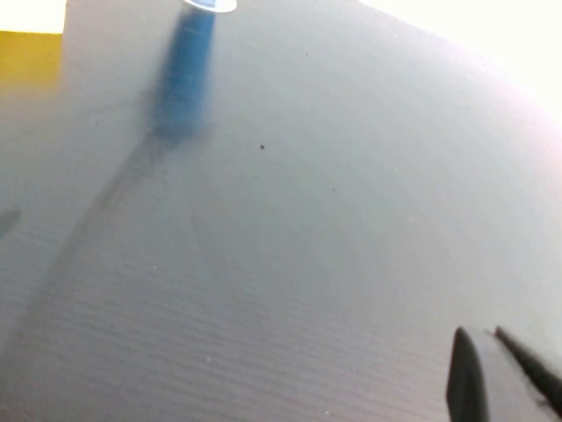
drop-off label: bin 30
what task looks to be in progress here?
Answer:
Unclear, maybe approaching tabletop objects
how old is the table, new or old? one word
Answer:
Unknown
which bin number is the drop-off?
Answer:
Bin 30
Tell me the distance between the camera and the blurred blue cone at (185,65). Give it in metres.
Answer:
0.305
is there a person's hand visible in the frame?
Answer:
No, there's no hand in view.
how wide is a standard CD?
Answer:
A standard CD is 12 cm across.
